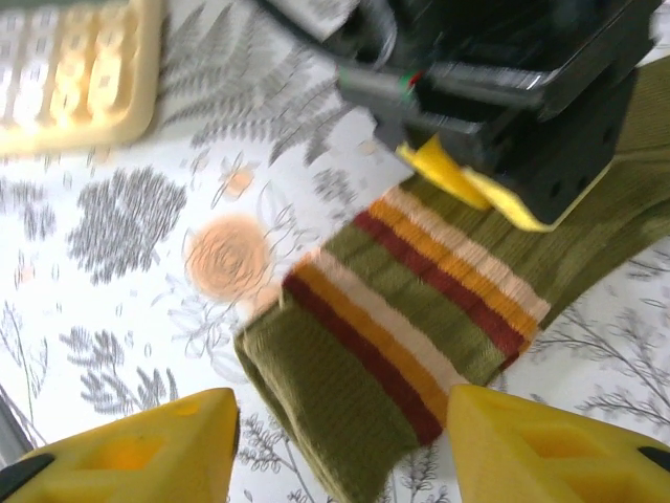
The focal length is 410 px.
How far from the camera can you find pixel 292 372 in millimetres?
152

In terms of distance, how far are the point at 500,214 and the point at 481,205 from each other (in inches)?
0.42

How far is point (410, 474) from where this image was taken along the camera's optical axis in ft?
0.533

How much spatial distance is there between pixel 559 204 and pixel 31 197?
0.250m

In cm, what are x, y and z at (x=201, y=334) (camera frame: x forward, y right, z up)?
(18.5, -6.2, -3.8)

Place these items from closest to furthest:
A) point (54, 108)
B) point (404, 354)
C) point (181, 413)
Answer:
point (181, 413)
point (404, 354)
point (54, 108)

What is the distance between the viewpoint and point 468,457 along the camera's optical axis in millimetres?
82

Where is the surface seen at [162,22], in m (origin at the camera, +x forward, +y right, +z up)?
(0.251, -0.109, 0.142)

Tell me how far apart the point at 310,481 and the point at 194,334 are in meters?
0.080

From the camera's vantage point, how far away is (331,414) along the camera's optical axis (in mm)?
150

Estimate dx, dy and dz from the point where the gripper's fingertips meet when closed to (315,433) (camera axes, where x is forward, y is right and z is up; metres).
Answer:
(0.052, -0.009, -0.029)

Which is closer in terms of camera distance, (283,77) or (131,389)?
(131,389)

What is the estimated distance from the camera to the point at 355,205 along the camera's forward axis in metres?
0.203

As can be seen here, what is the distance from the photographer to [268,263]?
19.5 centimetres

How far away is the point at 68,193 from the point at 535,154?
0.221 meters

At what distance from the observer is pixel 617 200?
0.595 feet

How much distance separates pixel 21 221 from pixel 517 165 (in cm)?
23.5

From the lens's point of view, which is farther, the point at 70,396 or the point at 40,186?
the point at 40,186

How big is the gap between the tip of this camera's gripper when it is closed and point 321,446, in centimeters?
6.1

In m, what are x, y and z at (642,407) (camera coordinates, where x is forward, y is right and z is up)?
(0.167, 0.125, -0.064)

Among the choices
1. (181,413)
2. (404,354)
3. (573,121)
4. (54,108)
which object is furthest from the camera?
(54,108)

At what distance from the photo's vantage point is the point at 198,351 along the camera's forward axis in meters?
0.183

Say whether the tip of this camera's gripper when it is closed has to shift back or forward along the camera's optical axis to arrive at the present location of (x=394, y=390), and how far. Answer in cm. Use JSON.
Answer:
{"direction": "forward", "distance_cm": 6.7}

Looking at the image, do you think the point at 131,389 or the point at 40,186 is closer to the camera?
the point at 131,389

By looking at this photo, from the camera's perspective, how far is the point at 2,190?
216mm

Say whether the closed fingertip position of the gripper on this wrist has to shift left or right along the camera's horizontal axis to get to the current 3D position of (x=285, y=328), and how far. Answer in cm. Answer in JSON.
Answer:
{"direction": "left", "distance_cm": 2.2}

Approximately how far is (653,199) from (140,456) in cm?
21.0
